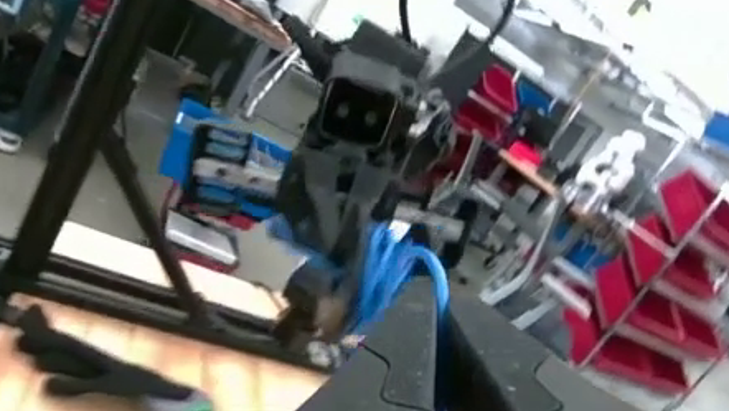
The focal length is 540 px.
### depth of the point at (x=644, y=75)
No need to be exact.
4.8 m

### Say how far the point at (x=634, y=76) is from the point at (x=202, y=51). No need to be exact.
3.9 m

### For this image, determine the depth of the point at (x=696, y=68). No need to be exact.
4.6 m

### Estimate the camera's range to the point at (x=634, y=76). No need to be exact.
4.9 m

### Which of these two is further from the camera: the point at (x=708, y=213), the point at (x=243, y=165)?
the point at (x=708, y=213)

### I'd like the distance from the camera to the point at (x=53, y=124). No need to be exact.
2.5 m

